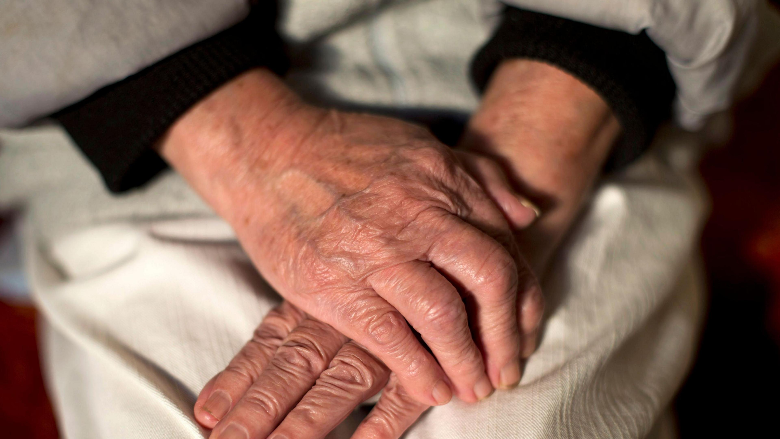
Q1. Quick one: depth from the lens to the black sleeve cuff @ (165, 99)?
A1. Approx. 28.9 centimeters.

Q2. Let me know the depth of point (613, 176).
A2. Approx. 34.7 centimeters.

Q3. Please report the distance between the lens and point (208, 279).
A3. Approx. 29.4 centimeters.

